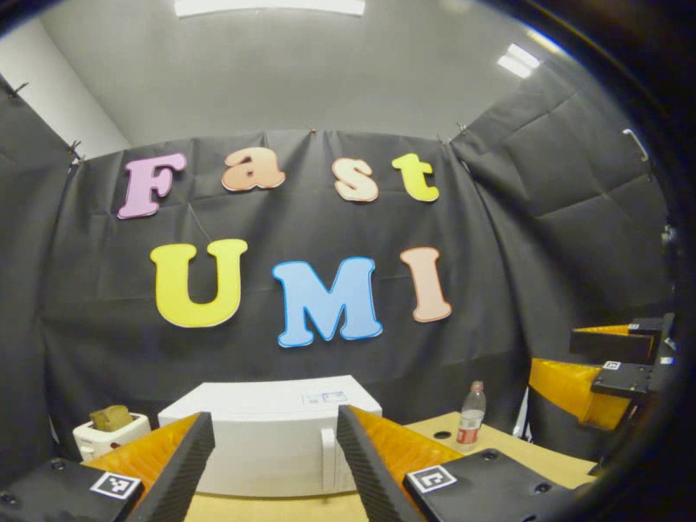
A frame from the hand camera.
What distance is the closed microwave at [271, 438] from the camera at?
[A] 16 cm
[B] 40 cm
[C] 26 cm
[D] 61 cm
[B]
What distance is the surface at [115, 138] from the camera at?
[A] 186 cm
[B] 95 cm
[A]
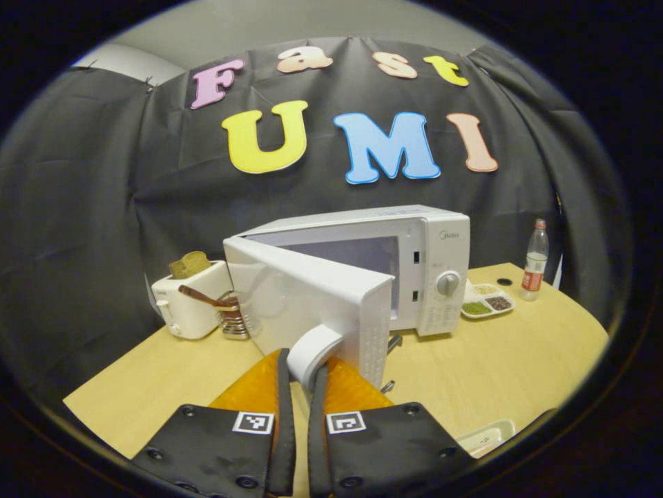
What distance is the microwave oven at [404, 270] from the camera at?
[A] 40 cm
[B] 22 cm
[A]
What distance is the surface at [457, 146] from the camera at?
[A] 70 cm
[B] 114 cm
[A]
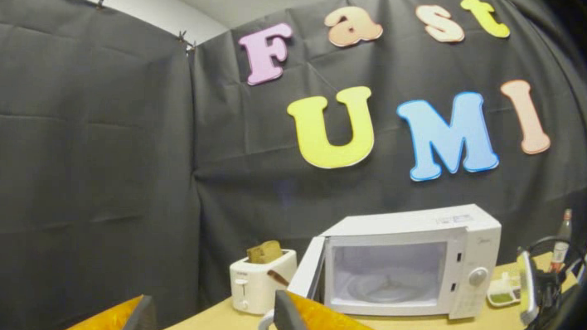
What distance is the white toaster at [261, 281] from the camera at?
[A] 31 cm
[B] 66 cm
[B]
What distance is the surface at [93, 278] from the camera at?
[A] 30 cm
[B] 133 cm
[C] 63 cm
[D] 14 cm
[C]
